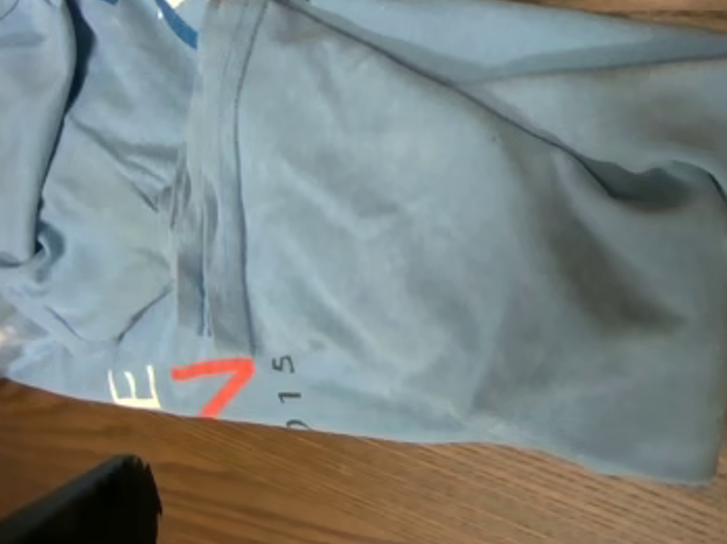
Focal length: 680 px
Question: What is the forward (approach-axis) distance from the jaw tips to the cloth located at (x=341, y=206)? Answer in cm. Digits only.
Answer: 15.8

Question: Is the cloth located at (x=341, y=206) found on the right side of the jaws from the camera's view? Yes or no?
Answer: No.

